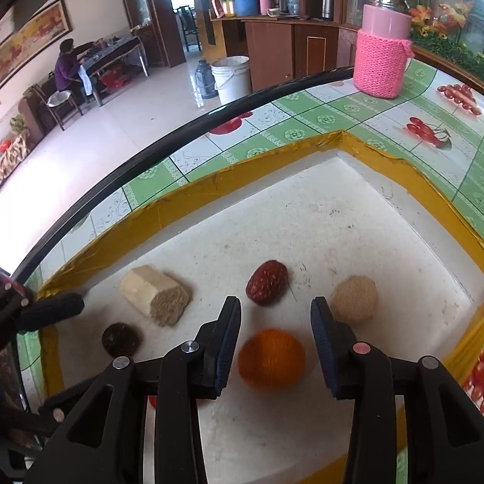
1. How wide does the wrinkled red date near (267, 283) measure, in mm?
roughly 20 mm
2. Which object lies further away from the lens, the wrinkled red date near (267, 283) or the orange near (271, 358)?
the wrinkled red date
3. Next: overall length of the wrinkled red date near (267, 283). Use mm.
roughly 28 mm
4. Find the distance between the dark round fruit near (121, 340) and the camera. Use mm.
roughly 117 mm
